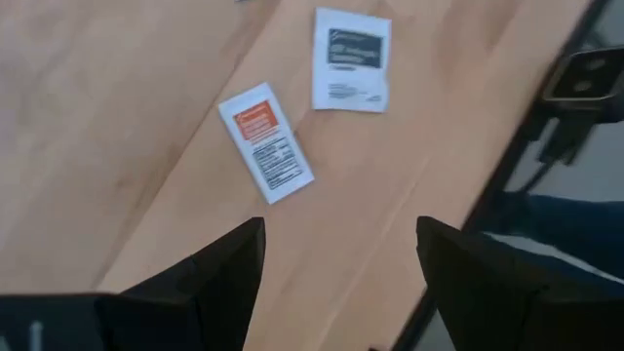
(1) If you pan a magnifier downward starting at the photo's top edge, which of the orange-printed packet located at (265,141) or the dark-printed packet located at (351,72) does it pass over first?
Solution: the dark-printed packet
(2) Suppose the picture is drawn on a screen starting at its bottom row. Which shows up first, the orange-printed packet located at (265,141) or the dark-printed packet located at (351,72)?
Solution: the orange-printed packet
